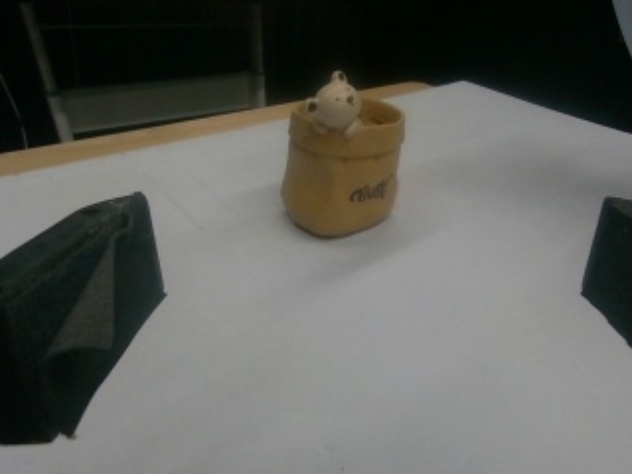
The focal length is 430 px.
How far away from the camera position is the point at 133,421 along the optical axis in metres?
0.18

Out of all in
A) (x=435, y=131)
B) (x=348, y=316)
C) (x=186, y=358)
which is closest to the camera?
(x=186, y=358)

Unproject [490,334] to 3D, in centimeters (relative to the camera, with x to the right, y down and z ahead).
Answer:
(9.6, 5.4, 22.7)

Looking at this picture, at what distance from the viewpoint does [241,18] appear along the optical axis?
1705mm

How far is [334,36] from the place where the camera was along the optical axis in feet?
6.74

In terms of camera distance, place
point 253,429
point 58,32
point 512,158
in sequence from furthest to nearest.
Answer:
point 58,32, point 512,158, point 253,429

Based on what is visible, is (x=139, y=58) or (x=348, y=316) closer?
(x=348, y=316)

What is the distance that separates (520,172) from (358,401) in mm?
308

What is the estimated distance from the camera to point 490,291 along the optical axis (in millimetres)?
257

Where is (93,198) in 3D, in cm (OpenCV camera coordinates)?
(-16.5, -2.9, 33.4)

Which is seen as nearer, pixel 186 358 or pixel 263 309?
pixel 186 358

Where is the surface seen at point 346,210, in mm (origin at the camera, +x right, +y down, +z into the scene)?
(21, -18, 285)

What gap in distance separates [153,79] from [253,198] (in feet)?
5.03

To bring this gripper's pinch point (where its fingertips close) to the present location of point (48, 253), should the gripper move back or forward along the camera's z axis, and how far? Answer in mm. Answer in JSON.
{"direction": "back", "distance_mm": 40}

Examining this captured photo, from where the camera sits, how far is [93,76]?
61.06 inches

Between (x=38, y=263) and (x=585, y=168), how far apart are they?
478mm

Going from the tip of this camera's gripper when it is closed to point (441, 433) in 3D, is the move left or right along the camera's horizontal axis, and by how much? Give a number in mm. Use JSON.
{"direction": "right", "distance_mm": 40}

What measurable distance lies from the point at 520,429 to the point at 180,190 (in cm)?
28.6

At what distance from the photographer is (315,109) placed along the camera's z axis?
245 millimetres

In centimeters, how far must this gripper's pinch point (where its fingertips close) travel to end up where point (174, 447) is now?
13.2

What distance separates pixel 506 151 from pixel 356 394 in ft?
1.15

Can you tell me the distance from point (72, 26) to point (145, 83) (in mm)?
274

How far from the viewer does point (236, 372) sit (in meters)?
0.20

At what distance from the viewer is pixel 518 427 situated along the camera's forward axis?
0.18 metres

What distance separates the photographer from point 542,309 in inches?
9.63

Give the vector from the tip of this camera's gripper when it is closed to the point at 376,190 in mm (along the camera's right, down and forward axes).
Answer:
(27, -27, 182)

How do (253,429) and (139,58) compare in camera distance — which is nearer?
(253,429)
